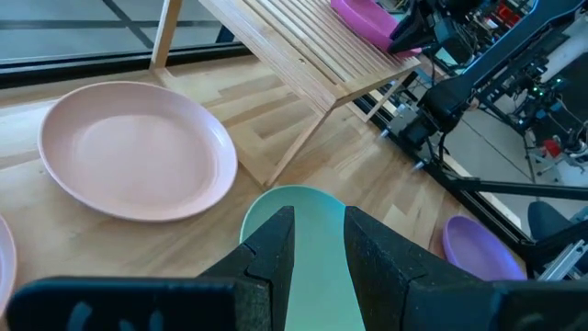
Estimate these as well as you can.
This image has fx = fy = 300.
**With 4 inches more along my pointing direction, would I still be short of the pink plate @ <138, 148>? (yes/no)**
yes

**With 3.4 inches more along my pointing direction, would I still be short of the mint green plate @ <323, 308>? (yes/no)**
yes

**Which way is the mint green plate @ <323, 308> from the fingertips, left or right, and how far (inches)?**
0.8 inches right

**up or down, tool frame, gripper line to the mint green plate @ <323, 308>, how far
(Unit: inches)**
8.1 inches down

**My fingers vs the pink plate @ <138, 148>: how far apart, left to right (inches)?**
7.6 inches left

